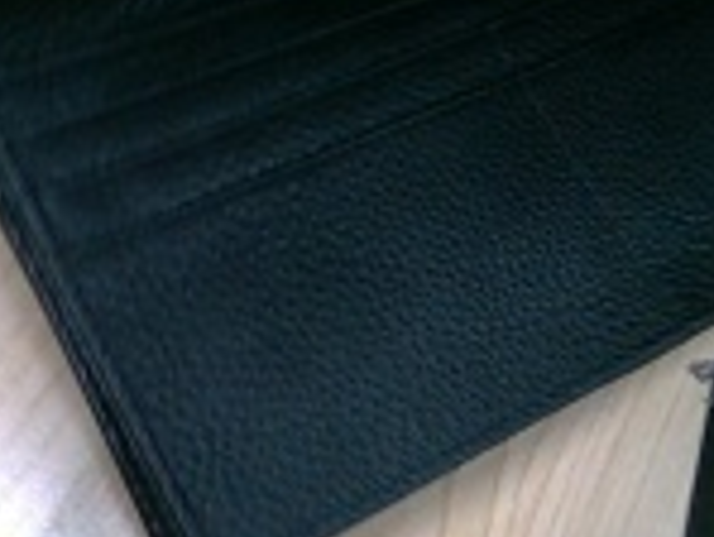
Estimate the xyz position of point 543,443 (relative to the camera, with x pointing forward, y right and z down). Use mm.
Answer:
(182, 30, 30)

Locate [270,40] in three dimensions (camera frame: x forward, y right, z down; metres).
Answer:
(0.179, -0.015, -0.038)

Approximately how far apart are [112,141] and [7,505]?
59mm

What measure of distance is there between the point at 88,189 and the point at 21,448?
0.042 metres

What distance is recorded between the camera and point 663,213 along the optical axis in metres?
0.198

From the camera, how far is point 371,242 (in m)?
0.174

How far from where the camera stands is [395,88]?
187 mm

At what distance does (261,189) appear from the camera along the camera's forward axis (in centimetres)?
17.0

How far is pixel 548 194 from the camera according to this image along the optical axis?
7.53 inches

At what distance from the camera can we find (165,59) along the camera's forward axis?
169 millimetres

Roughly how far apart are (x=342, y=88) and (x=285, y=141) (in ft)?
0.051

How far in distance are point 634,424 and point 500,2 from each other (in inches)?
3.13

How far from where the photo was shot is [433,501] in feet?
0.561

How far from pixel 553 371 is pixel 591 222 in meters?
0.030

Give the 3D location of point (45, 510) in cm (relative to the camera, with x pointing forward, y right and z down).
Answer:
(15.3, -4.8, 3.7)

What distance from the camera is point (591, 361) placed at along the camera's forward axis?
18.0cm

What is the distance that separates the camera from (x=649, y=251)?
0.636 ft
